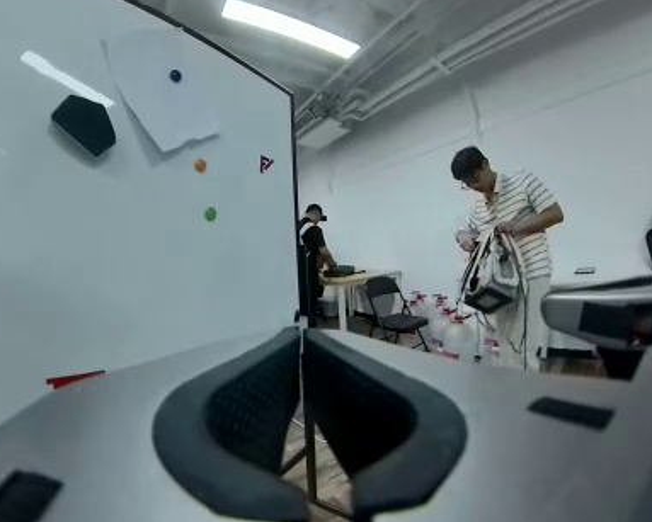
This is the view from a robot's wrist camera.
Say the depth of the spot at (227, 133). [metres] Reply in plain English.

The camera is separated from the spot at (227, 133) by 0.60 m.

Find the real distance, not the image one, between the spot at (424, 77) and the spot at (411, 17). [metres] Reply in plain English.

Taking depth into account, the spot at (424, 77) and the spot at (411, 17) are 0.75 m apart.

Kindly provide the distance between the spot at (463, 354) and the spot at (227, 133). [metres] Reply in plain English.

Straight-line distance, the spot at (463, 354) to the spot at (227, 133): 2.28 m.

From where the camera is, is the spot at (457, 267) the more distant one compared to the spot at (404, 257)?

No.

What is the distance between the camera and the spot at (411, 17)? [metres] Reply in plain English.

From where the picture was taken, the spot at (411, 17) is about 2.05 m away.

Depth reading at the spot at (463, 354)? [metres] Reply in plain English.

Along the camera's viewing axis, the spot at (463, 354) is 2.02 m out.

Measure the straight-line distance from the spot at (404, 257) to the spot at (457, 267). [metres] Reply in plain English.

The direct distance between the spot at (404, 257) and the spot at (457, 267) works out to 0.77 m.

